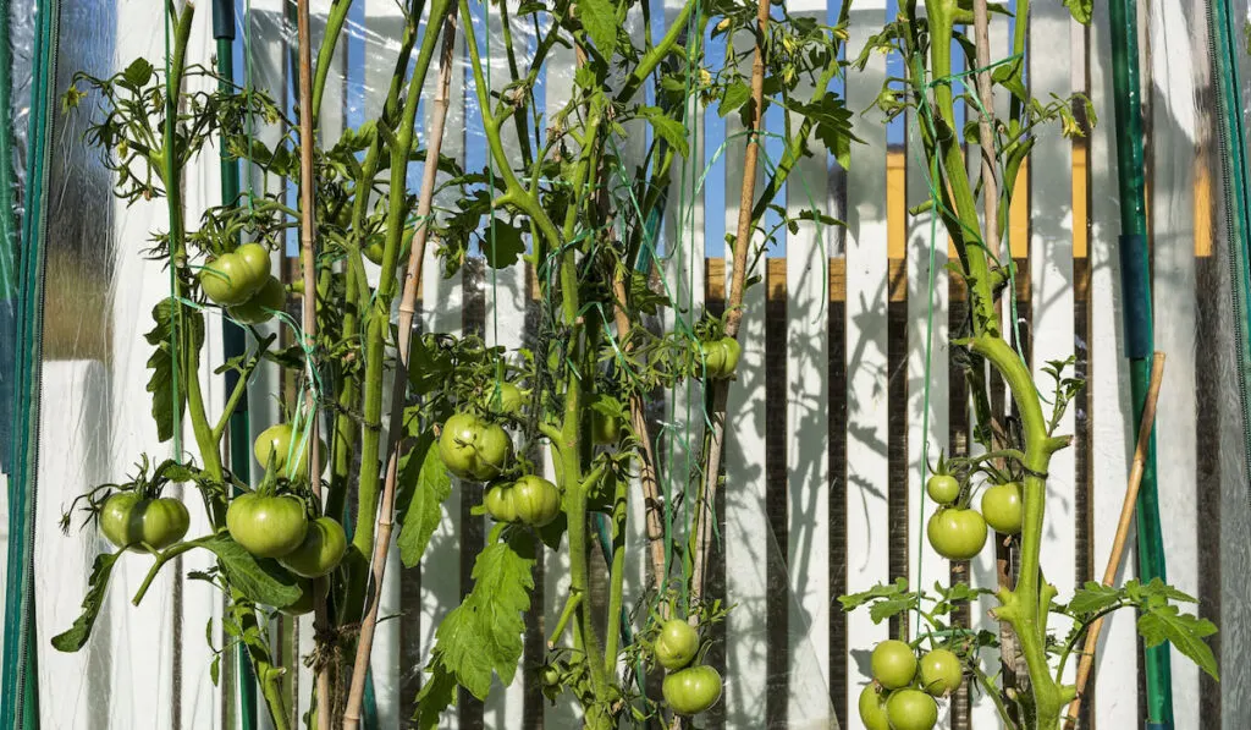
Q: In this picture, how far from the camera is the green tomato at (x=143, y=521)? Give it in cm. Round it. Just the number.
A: 134
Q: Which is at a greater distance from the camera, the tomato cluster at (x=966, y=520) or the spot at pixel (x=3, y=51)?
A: spot at pixel (x=3, y=51)
